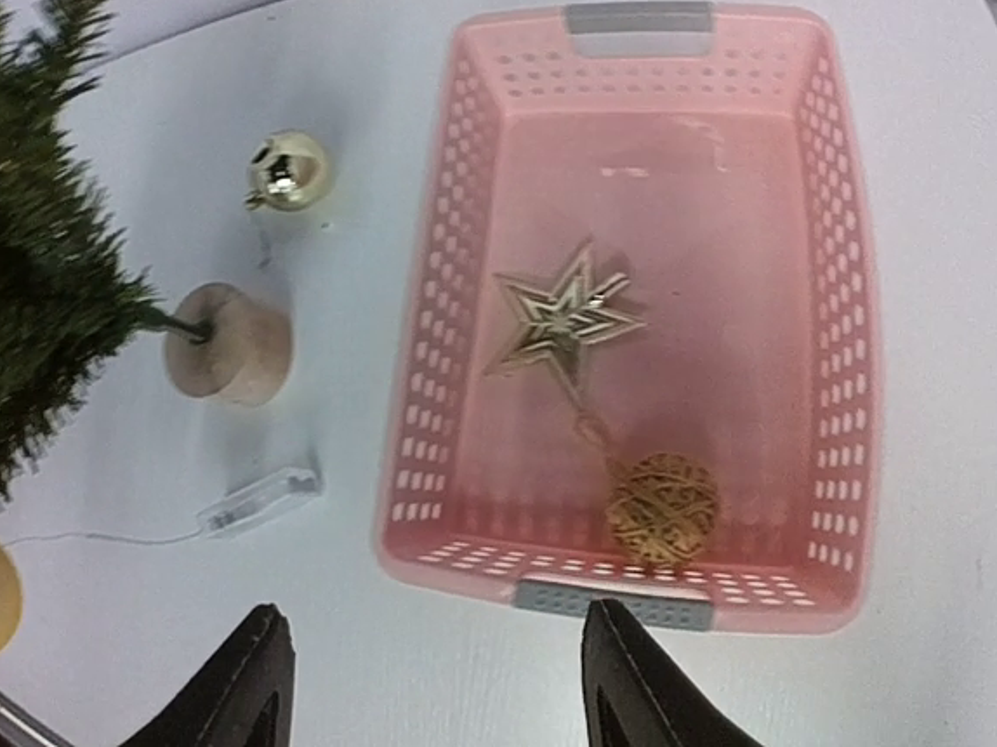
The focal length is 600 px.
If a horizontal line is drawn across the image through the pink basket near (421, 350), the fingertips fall below it.
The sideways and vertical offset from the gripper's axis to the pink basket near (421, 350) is 7 millimeters left and 42 millimeters down.
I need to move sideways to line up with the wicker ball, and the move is 100 millimeters right.
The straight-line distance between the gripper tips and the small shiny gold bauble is 344 millimeters.
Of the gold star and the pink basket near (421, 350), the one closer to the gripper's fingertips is the pink basket.
